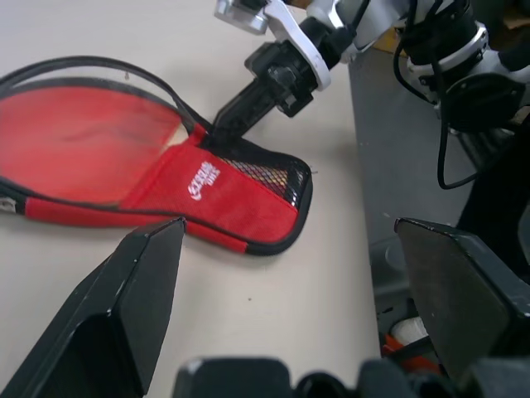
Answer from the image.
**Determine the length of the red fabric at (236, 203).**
I'd guess 11.4 cm.

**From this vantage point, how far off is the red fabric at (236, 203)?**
Approximately 23.8 cm.

